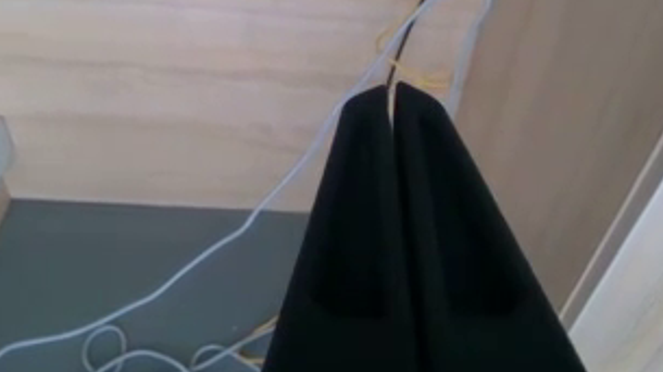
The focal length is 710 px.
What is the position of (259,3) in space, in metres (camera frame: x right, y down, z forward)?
(-0.094, -0.238, 0.935)

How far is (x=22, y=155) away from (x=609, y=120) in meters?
0.96

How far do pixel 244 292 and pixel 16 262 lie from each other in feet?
1.22

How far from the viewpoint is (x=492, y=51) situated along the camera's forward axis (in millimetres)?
849

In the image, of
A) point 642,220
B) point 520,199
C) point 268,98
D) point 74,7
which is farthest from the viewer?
point 268,98

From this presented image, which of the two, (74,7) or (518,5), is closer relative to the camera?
(518,5)

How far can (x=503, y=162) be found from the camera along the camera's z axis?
78.4 centimetres

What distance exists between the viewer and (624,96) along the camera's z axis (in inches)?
19.66

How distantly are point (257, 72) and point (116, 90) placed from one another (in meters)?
0.21

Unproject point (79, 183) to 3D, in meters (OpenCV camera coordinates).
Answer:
(-0.426, -0.004, 1.228)

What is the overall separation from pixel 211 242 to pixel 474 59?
1.795 feet

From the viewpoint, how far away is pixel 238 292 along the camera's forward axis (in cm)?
117.1

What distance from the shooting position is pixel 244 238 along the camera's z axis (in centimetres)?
122.9

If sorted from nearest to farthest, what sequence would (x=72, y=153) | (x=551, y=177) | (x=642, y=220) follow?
1. (x=642, y=220)
2. (x=551, y=177)
3. (x=72, y=153)

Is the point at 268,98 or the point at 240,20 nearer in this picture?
the point at 240,20

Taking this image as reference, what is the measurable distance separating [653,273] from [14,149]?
3.220 feet

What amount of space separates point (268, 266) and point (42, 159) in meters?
0.41

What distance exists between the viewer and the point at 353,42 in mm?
978

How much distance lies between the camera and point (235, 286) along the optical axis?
1.18m

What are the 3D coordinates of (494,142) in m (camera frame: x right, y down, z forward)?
(0.184, -0.049, 0.817)

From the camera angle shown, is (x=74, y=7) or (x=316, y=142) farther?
(x=316, y=142)

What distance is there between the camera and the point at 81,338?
3.672 feet

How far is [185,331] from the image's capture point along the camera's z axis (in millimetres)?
1132
